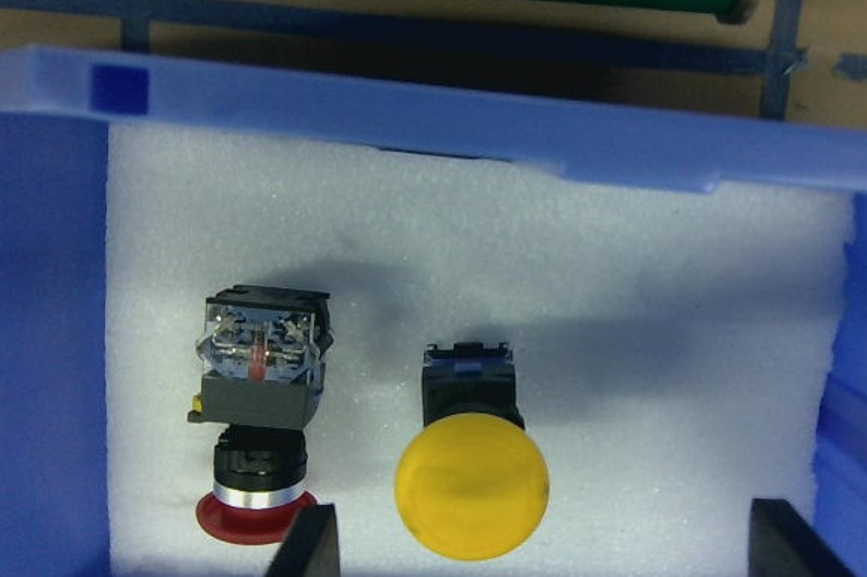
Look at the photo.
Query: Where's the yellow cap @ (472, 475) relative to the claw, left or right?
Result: Left.
